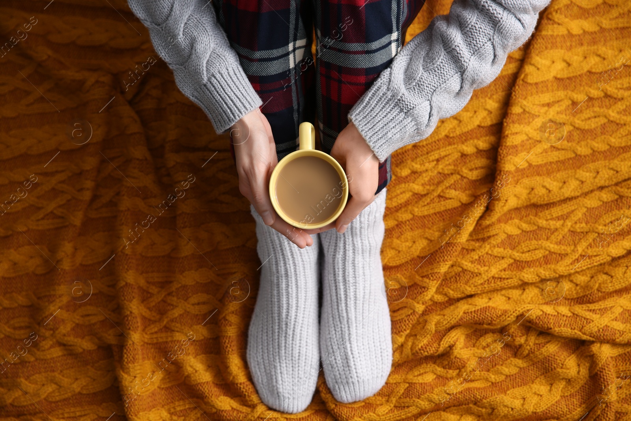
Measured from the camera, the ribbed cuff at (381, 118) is 0.670 m away.
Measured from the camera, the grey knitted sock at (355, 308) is 0.843 m away.
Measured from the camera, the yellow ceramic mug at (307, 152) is 0.657 m away.
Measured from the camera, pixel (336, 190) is 0.673 m away.
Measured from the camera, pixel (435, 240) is 0.922 m away.
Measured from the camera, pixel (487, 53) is 0.651 m away.
